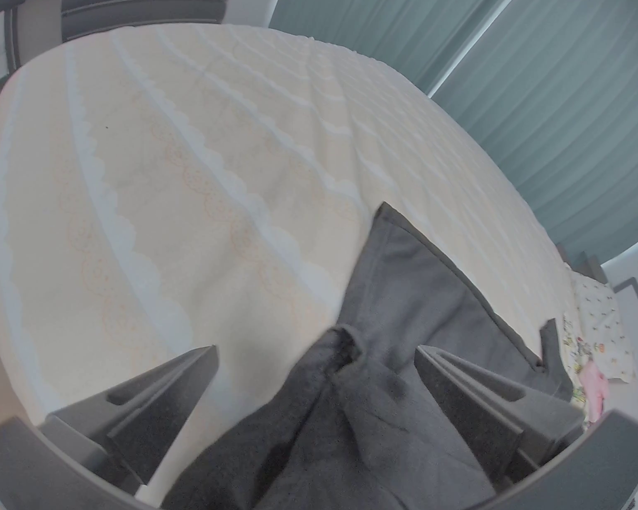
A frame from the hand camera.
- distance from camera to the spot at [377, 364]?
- 11.1cm.
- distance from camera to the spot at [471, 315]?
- 17.7cm.
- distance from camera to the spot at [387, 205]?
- 19.0cm.
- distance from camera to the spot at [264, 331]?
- 10.6cm.
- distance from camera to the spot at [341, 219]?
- 16.5cm.
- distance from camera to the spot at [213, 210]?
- 12.2cm.
